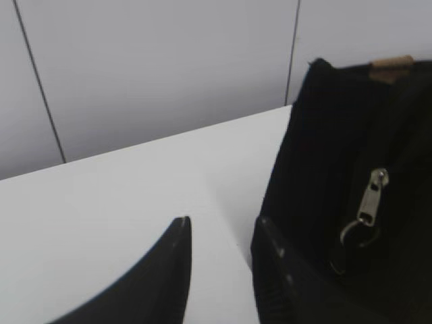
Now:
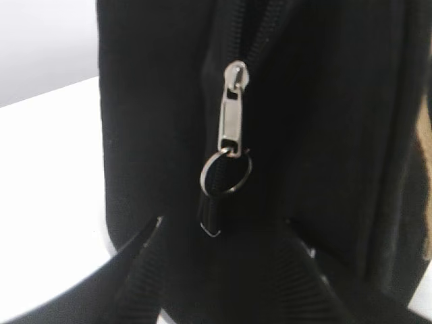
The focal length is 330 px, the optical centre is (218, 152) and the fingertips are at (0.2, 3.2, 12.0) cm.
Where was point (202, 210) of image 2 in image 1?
[334, 254]
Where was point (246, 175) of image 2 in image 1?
[374, 238]
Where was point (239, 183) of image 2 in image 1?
[368, 242]
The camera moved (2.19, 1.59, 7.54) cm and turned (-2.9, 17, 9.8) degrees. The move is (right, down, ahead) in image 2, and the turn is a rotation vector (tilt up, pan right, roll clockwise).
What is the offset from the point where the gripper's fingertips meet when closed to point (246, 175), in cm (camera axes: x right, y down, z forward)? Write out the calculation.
In image 1: (374, 238)
Lens distortion: small, but the parallax is too slight for a reliable depth
Depth ≈ 12.7 cm
Right of the camera = (x − centre x) × depth ÷ focal length = (246 − 218) × 12.7 ÷ 330 = 1.1 cm
Down from the camera = (y − centre y) × depth ÷ focal length = (175 − 152) × 12.7 ÷ 330 = 0.9 cm
Offset = (right, down, depth) − fingertips = (1.1, 0.9, 12.7) − (0.2, 3.2, 12.0) = (0.9, -2.3, 0.7) cm
Between the fingers? no
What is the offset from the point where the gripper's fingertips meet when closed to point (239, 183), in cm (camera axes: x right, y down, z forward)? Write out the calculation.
In image 1: (368, 242)
Lens distortion: small, but the parallax is too slight for a reliable depth
Depth ≈ 12.9 cm
Right of the camera = (x − centre x) × depth ÷ focal length = (239 − 218) × 12.9 ÷ 330 = 0.8 cm
Down from the camera = (y − centre y) × depth ÷ focal length = (183 − 152) × 12.9 ÷ 330 = 1.2 cm
Offset = (right, down, depth) − fingertips = (0.8, 1.2, 12.9) − (0.2, 3.2, 12.0) = (0.6, -2.0, 0.9) cm
Between the fingers? no
